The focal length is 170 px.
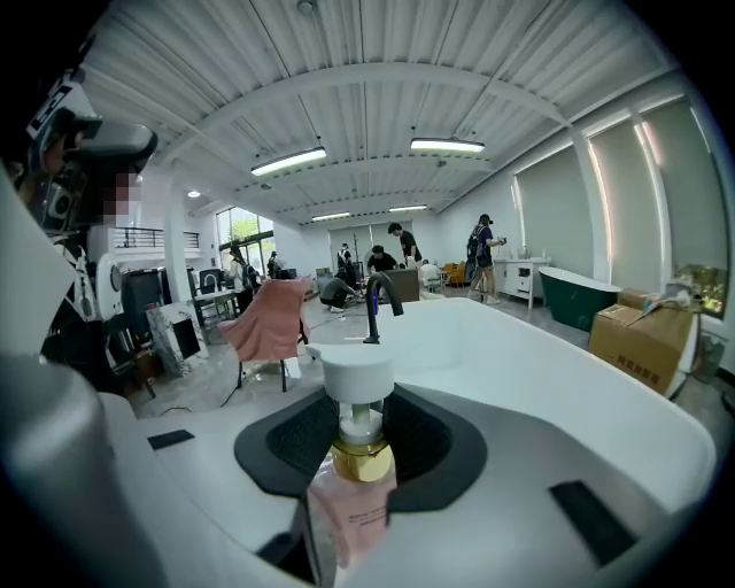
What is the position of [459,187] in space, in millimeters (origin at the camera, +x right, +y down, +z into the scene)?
(2624, -3051, 3943)

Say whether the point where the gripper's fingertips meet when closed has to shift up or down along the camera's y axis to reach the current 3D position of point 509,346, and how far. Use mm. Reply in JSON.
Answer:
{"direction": "down", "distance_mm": 186}

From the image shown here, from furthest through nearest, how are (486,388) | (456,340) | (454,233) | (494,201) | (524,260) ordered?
(454,233) > (494,201) > (524,260) > (456,340) > (486,388)

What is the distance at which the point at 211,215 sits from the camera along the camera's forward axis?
206.43 inches

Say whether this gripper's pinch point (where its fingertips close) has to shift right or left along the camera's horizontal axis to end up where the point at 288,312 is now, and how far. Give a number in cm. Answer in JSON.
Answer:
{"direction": "left", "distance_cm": 54.1}

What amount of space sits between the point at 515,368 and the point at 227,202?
15.809 feet

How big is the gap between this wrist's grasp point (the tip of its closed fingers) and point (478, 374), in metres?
1.157

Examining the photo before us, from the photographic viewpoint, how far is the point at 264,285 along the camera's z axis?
39.49 inches

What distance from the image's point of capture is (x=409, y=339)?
47.16 inches

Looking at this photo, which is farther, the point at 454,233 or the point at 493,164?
the point at 454,233

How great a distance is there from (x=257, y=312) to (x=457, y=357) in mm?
1437

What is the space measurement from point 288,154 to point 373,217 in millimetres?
3267

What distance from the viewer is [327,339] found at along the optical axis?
2188mm

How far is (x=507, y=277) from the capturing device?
2.698m

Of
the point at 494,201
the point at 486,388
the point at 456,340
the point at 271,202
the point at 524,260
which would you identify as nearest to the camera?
the point at 486,388

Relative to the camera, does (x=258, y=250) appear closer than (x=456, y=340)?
No

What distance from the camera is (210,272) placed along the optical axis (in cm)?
257.1

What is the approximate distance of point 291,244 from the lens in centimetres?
524.7

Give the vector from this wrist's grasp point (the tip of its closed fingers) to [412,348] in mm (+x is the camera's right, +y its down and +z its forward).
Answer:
(356, 316, 1100)

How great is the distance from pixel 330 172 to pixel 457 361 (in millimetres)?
3566

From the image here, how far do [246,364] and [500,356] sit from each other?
7.208 feet

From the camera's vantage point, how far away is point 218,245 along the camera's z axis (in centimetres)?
570.2

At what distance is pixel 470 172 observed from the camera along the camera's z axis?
3.114 meters

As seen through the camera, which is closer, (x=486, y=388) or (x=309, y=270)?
(x=486, y=388)

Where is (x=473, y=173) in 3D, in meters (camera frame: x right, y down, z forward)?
(2.552, -2.914, 3.140)

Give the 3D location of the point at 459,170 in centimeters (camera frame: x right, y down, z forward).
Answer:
(211.3, -284.0, 304.1)

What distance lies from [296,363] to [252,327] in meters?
0.756
